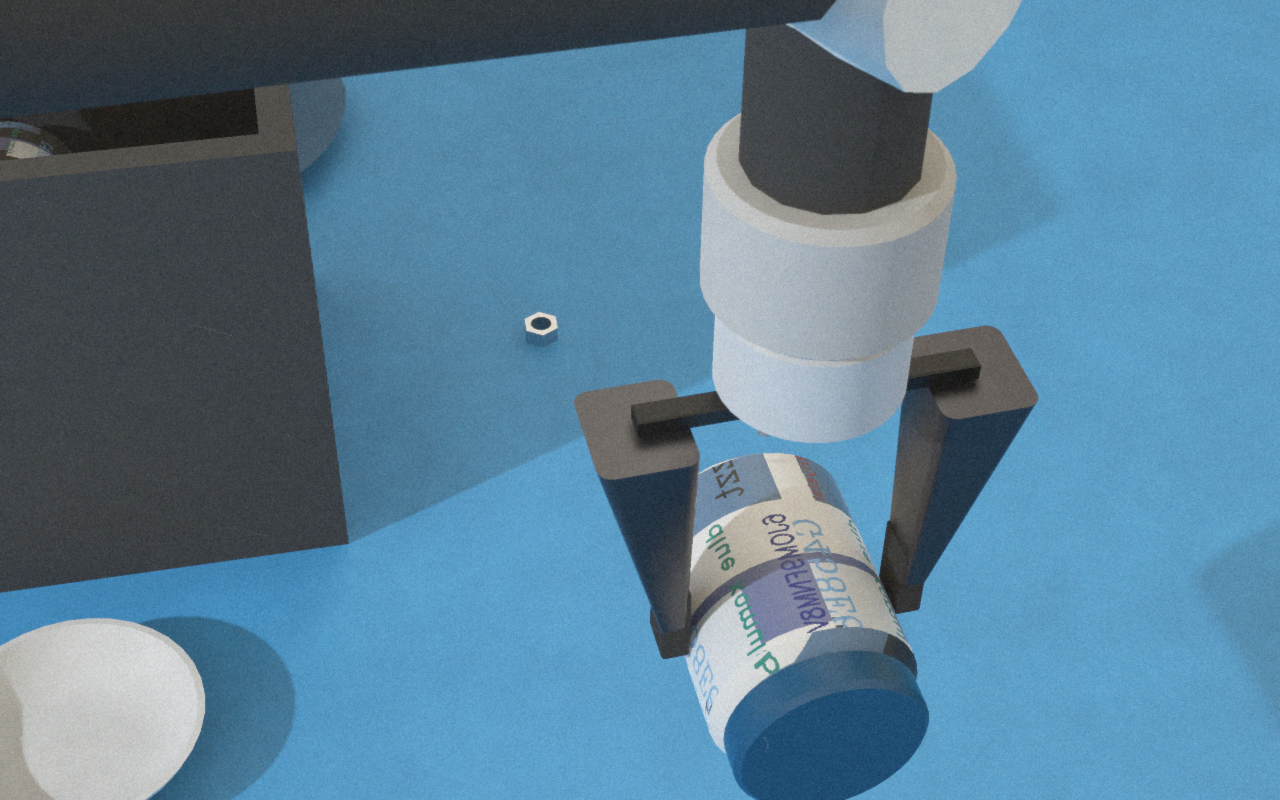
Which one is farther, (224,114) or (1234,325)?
(1234,325)

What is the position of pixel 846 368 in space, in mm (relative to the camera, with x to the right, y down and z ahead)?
(55, -8, 491)

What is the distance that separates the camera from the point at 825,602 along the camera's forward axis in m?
0.569

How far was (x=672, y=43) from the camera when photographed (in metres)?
1.171

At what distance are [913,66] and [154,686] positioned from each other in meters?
0.493

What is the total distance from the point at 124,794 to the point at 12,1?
552 millimetres

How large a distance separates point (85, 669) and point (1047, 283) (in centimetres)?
53.3

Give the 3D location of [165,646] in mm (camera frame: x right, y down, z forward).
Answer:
(-200, 104, 780)

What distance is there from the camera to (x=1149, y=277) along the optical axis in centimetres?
100.7

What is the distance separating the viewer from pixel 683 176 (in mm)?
1068

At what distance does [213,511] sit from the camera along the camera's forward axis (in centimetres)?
82.2

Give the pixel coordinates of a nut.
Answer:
(538, 334)

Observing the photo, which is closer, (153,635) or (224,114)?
(153,635)

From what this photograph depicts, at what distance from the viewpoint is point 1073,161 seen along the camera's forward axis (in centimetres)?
108.5

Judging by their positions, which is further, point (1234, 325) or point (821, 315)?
point (1234, 325)

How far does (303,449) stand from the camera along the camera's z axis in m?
0.809

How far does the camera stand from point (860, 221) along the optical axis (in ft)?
1.501

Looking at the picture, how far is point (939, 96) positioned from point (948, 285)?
0.599ft
